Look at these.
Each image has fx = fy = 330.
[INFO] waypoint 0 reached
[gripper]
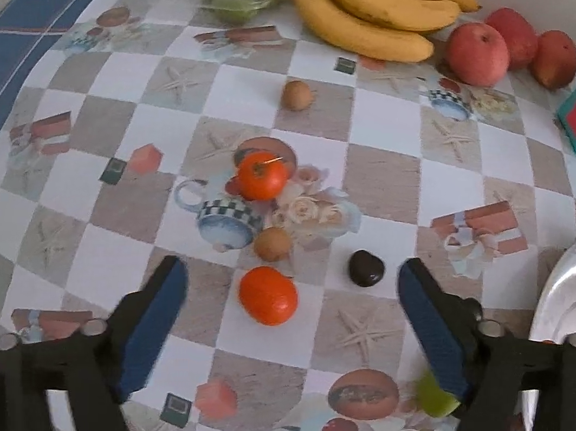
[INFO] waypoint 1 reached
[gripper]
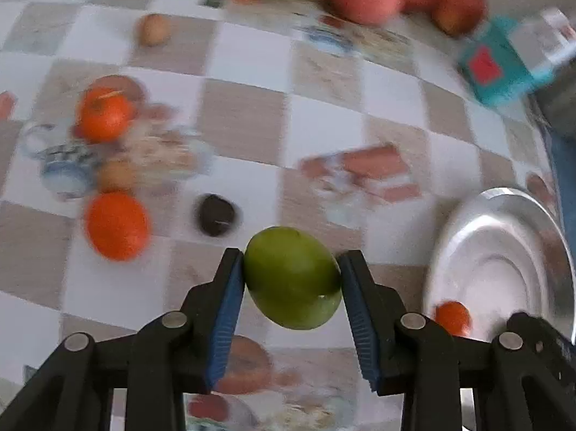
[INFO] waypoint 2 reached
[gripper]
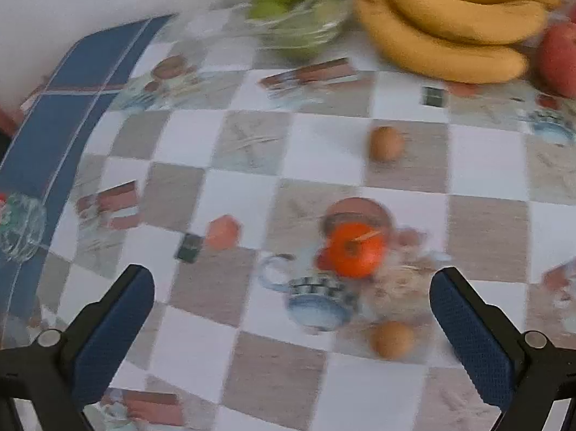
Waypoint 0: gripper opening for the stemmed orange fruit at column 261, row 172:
3.8 cm
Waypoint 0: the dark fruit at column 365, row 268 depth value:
22.1 cm
